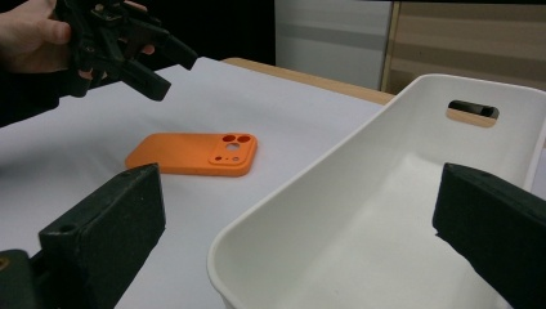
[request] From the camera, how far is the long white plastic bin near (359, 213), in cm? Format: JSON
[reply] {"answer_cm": 24.4}
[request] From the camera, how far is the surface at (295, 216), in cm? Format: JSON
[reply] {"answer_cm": 16.5}
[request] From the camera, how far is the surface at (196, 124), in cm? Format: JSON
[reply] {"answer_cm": 41.9}
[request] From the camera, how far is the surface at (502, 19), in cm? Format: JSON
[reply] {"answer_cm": 106.1}
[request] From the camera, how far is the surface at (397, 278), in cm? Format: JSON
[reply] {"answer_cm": 19.6}
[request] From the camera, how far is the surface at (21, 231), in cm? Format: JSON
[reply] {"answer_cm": 26.0}
